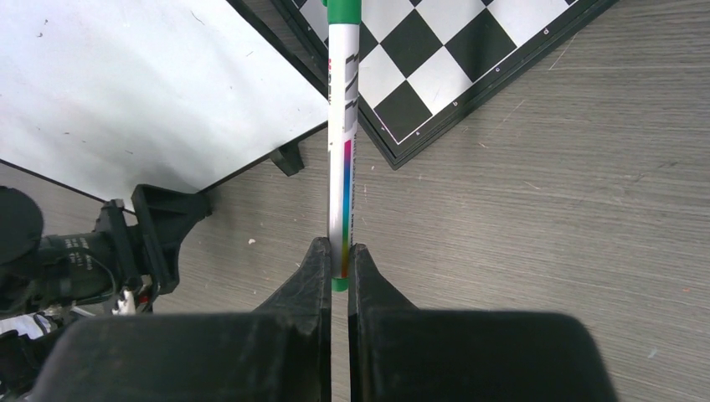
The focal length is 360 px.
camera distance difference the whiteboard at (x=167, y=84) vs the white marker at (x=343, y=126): 149 millimetres
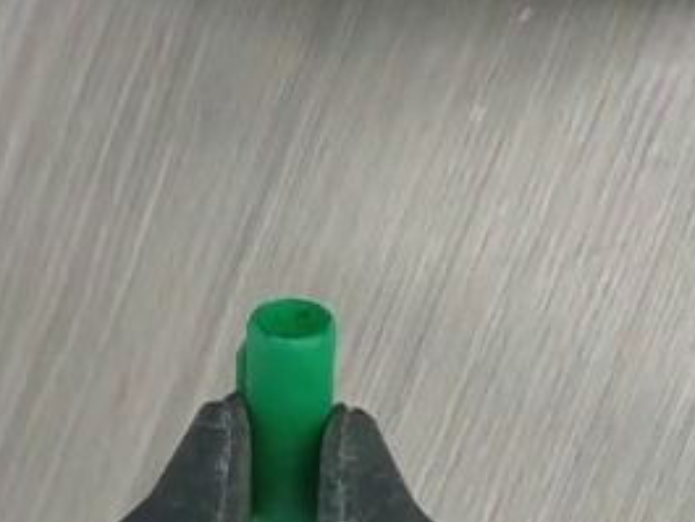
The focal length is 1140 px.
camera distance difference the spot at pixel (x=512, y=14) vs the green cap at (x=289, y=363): 235 millimetres
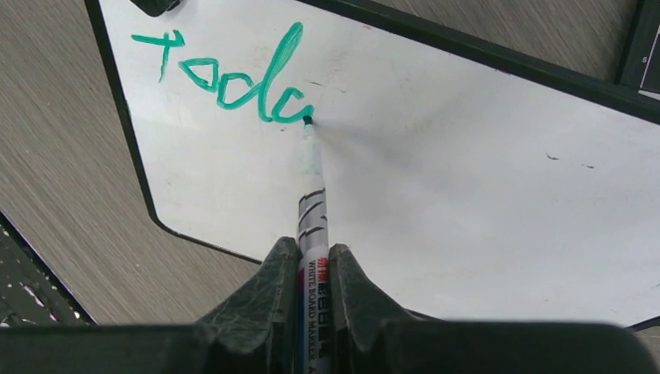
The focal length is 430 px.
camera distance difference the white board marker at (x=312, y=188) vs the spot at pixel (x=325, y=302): 32 millimetres
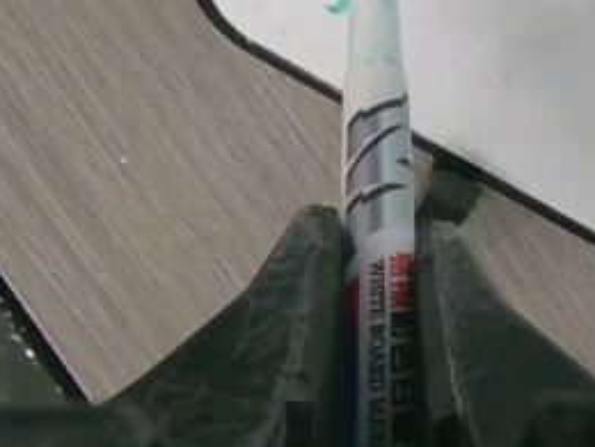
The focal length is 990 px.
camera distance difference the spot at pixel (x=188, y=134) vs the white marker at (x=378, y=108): 167 millimetres
